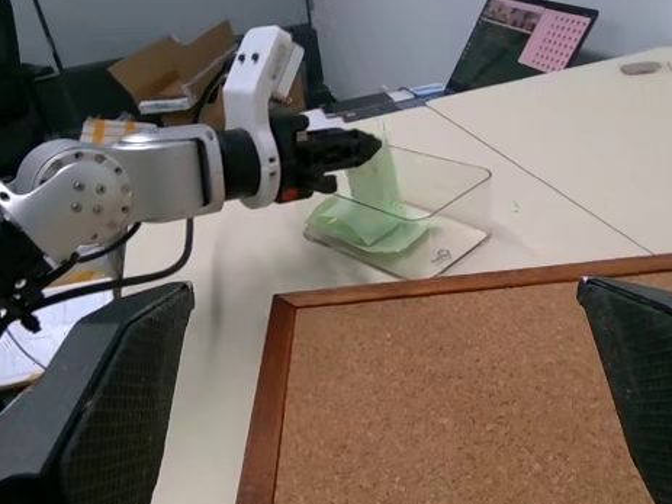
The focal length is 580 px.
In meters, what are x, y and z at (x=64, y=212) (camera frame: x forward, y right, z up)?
(0.314, -0.151, 0.022)

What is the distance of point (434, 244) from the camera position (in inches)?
17.29

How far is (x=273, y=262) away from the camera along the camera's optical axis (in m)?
0.468

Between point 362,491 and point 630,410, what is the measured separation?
0.666 ft

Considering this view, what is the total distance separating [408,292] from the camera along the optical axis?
390mm

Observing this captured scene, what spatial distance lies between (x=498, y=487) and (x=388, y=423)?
64 millimetres

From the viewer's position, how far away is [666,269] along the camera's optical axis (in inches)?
14.31

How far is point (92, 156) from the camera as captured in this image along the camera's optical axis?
1.051ft

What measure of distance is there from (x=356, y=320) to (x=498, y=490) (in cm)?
14.7

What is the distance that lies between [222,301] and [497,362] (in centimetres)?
20.7

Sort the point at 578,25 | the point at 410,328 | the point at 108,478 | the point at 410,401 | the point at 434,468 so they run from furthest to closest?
the point at 578,25, the point at 410,328, the point at 410,401, the point at 434,468, the point at 108,478

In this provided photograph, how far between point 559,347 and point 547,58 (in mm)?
782

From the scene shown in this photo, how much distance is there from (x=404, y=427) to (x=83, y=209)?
213mm

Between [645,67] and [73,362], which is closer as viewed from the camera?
[73,362]

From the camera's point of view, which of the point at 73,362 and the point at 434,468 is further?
the point at 434,468

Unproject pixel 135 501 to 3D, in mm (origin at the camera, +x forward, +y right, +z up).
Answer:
(74, -26, -33)

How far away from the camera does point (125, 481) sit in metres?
0.071

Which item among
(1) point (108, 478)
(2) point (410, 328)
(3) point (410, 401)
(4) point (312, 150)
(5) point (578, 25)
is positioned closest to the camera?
(1) point (108, 478)

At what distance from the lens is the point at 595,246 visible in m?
0.415

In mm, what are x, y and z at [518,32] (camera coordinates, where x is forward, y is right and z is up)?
(1062, 342, 411)

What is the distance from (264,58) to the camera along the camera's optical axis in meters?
0.385

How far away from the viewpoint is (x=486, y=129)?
25.13 inches

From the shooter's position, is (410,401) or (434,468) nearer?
(434,468)
